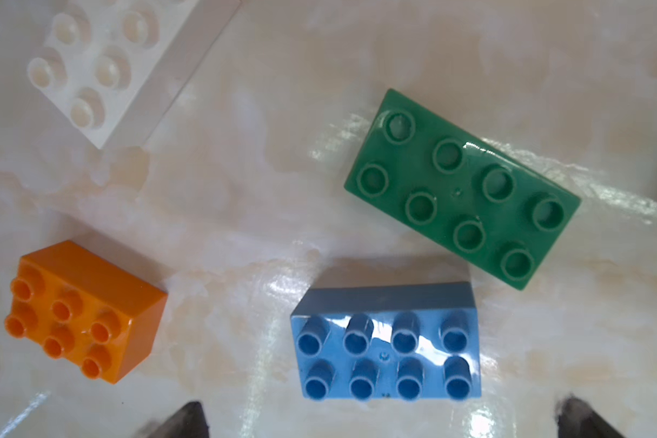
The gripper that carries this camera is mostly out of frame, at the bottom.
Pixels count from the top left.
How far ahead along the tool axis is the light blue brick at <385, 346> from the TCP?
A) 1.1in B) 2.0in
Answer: A) 1.1in
